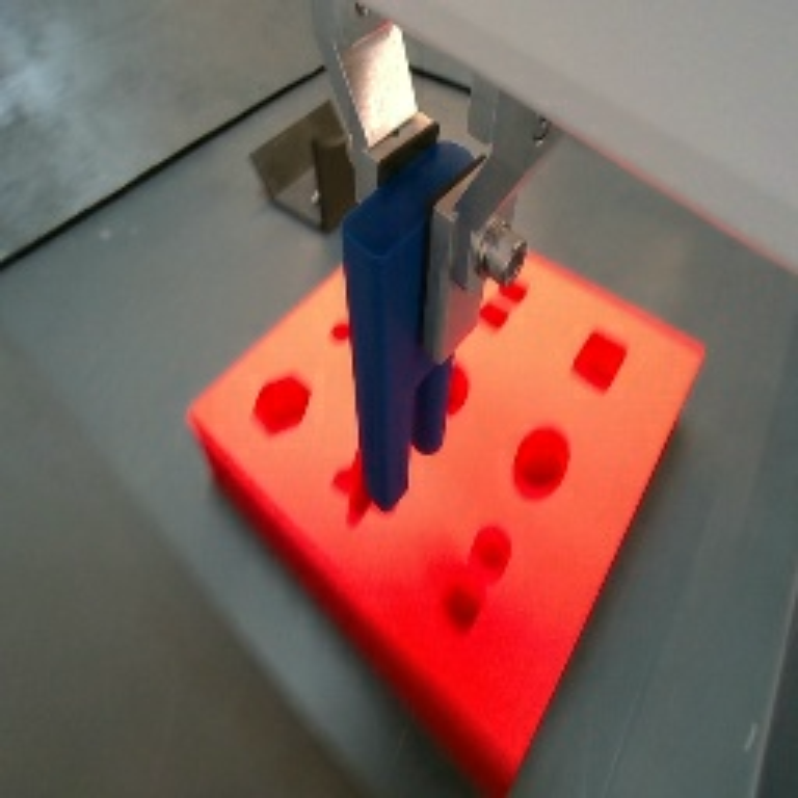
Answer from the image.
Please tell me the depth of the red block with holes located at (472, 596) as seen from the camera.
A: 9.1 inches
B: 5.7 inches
A: 9.1 inches
